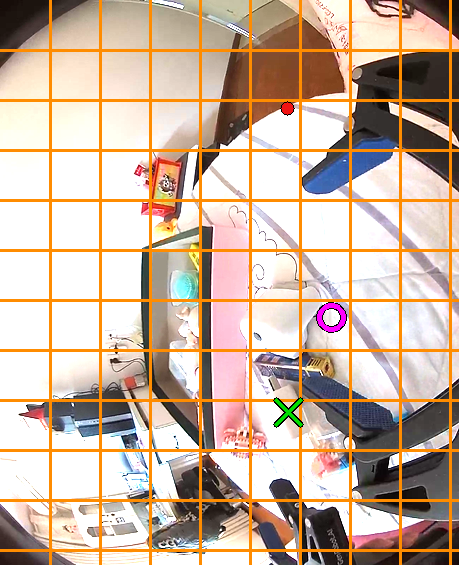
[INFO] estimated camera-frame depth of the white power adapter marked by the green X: 15.9 centimetres.
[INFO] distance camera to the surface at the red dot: 17.6 centimetres.
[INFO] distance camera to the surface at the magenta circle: 16.1 centimetres.
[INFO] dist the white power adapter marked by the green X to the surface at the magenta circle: 8.8 centimetres.
